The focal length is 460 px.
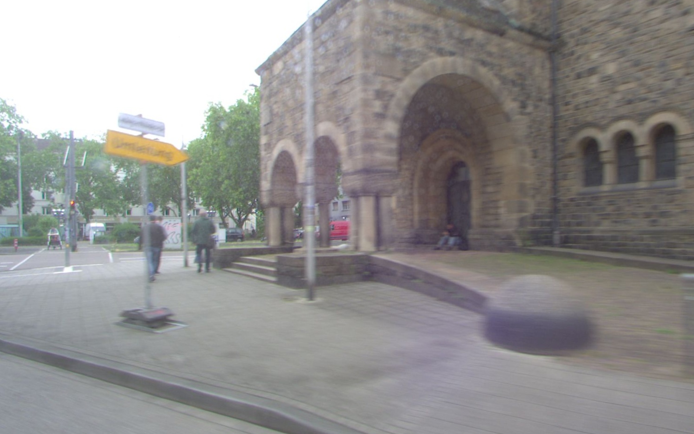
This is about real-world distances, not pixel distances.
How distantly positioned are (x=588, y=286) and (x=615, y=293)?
0.67 metres

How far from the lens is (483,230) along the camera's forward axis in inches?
564

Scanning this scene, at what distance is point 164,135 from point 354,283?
4.90 meters

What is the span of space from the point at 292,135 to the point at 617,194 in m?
9.62

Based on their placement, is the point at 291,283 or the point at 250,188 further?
the point at 250,188

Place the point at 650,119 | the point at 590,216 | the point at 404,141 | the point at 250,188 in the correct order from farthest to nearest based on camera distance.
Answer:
the point at 250,188
the point at 404,141
the point at 590,216
the point at 650,119

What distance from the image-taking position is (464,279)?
24.5ft

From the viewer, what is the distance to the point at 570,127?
13614 millimetres

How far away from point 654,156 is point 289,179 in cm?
1114

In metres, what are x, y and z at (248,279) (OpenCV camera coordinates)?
(-2.46, 1.54, 11.79)

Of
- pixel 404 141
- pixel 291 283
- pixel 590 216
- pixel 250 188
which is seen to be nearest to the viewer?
pixel 291 283

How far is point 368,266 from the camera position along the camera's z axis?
10.4 meters

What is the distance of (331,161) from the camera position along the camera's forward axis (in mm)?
13651

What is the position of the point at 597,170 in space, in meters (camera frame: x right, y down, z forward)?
(7.54, -1.34, 13.26)

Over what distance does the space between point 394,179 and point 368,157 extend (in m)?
0.83

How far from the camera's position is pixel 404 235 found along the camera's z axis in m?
18.1

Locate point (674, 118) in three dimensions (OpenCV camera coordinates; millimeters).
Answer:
(8298, -2404, 11055)

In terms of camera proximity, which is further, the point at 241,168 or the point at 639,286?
the point at 241,168

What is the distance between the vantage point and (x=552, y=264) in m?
10.7

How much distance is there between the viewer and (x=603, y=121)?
12686 mm

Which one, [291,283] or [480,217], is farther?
[480,217]

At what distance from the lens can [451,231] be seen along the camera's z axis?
51.1 feet

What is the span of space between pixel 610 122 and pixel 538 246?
3.93 metres
